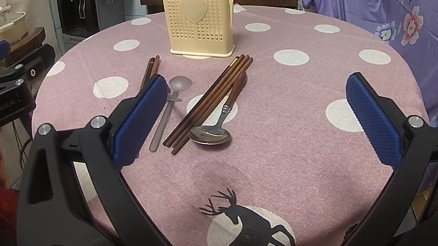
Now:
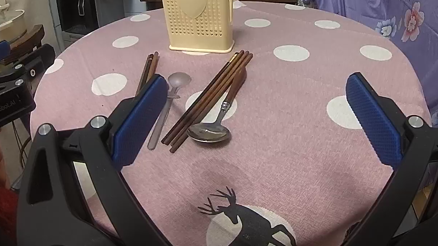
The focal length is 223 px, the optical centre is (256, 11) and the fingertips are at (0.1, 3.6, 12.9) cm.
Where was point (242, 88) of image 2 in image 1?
[243, 92]
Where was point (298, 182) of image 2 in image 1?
[298, 184]
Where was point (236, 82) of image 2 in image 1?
[237, 86]
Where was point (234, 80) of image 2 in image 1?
[234, 83]
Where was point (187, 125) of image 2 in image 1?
[188, 127]
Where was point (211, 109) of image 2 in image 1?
[212, 113]
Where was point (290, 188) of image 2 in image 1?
[289, 189]
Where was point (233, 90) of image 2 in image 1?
[233, 94]
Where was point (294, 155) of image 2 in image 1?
[294, 157]
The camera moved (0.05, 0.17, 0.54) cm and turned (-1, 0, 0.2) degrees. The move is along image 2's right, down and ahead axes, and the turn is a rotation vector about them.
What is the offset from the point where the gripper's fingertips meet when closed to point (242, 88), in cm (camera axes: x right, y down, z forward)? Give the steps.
In image 1: (243, 92)
Lens distortion: small
Corrected for the turn = (243, 92) rotated by (1, 0, -0.2) degrees = (243, 88)
Shift in x = 243 - 242 = 1 px, too small to triangulate
Depth by eye ≈ 31.4 cm
Right of the camera ≈ -2.0 cm
Down from the camera ≈ 11.4 cm
Offset = (right, down, depth) - fingertips = (-2.0, 11.4, 31.4) - (0.1, 3.6, 12.9) = (-2.1, 7.8, 18.5) cm
If I closed now, would that point be between the fingertips? no
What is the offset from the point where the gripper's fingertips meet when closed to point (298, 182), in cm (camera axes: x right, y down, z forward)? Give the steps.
In image 1: (298, 184)
Lens distortion: too large to triangulate
Depth by eye ≈ 15.8 cm
Right of the camera ≈ 3.9 cm
Down from the camera ≈ 15.9 cm
Offset = (right, down, depth) - fingertips = (3.9, 15.9, 15.8) - (0.1, 3.6, 12.9) = (3.8, 12.3, 2.9) cm
If I closed now, would that point be between the fingertips? no
